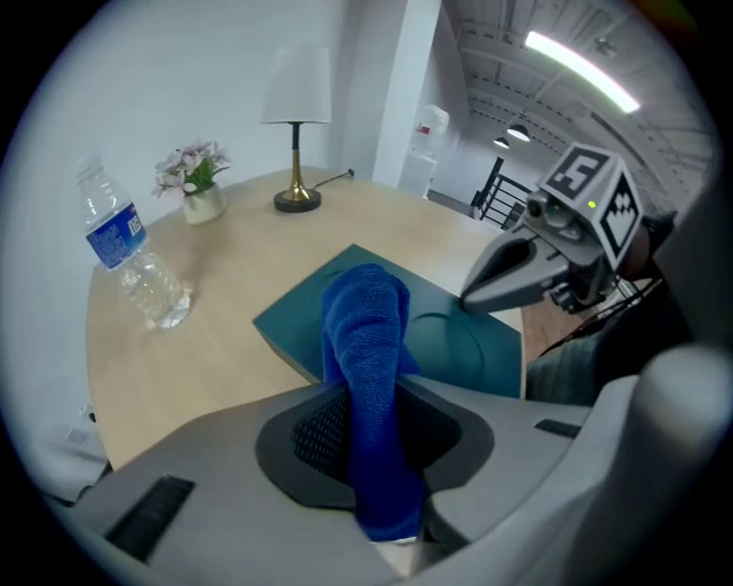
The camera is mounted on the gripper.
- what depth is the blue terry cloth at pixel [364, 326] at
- 10.2 cm.
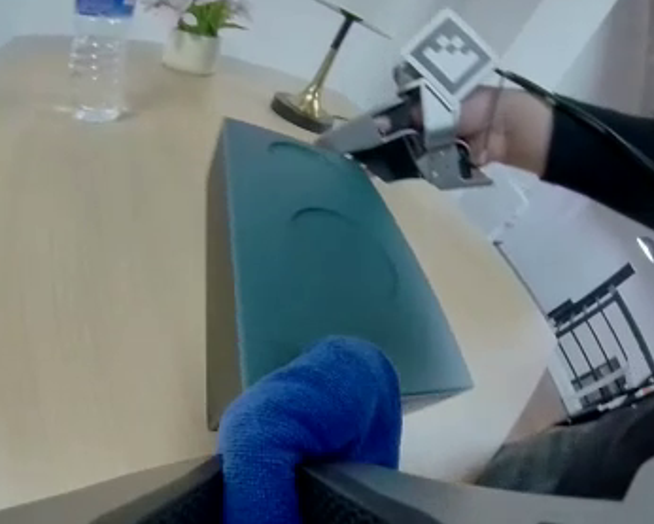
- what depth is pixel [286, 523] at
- 6.9 cm.
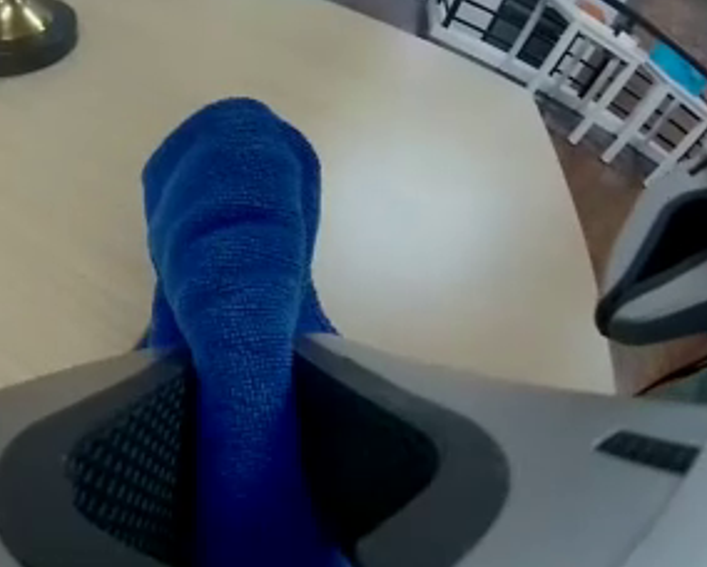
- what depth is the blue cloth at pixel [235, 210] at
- 9.5 cm.
